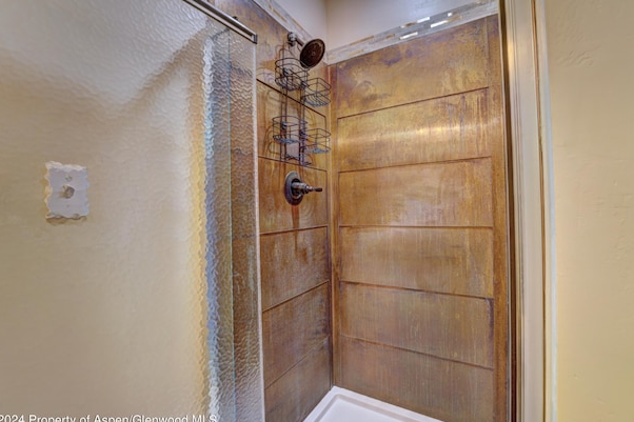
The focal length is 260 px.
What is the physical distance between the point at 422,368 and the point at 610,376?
1.27 metres

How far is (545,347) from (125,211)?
3.34ft

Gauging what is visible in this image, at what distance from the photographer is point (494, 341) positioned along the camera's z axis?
128 centimetres

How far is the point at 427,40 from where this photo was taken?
1453 mm

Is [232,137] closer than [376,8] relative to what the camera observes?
Yes

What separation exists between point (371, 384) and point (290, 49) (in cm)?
204

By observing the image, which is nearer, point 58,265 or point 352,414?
point 58,265

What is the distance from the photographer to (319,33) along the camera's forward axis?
167 centimetres

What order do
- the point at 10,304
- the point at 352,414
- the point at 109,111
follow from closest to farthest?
the point at 10,304
the point at 109,111
the point at 352,414

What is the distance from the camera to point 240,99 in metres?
1.06

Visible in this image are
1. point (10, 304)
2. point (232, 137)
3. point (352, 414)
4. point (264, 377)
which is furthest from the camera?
point (352, 414)

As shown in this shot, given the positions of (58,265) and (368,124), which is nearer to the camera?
(58,265)

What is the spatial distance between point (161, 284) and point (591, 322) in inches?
39.6

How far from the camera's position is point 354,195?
5.48 ft

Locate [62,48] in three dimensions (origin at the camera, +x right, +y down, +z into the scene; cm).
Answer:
(-60, -39, 64)

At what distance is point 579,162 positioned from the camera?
1.32 feet

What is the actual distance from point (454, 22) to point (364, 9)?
56 centimetres

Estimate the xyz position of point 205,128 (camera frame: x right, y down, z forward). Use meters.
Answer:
(-0.39, -0.29, 0.94)

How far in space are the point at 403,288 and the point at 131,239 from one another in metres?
1.35

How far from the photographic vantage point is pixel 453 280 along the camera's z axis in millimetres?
1389

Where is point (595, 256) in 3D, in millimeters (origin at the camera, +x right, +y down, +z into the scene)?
(441, 72, 393)

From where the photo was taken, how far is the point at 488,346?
1.30m

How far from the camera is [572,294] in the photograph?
16.1 inches
